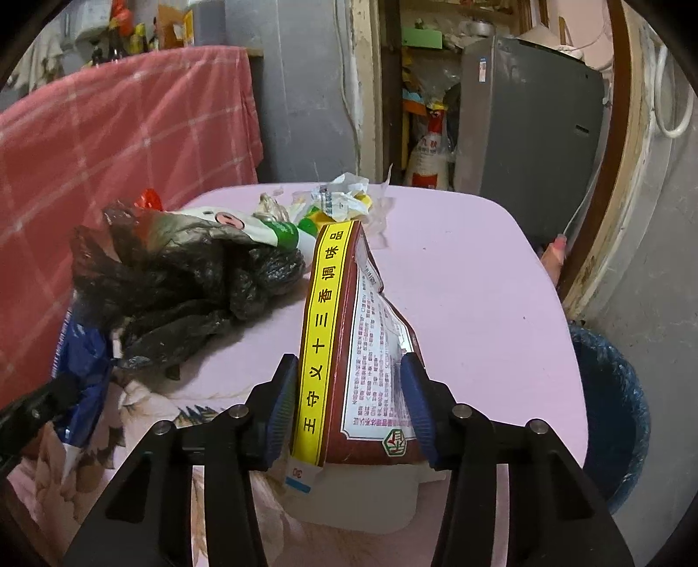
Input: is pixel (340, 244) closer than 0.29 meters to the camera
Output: yes
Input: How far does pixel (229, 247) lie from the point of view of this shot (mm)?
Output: about 142 millimeters
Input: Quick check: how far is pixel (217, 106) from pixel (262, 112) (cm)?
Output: about 20.0 centimeters
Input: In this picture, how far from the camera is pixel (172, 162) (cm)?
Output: about 30.1 centimeters
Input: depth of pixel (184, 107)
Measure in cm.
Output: about 28.1 centimeters
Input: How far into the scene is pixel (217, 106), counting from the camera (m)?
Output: about 0.346 meters
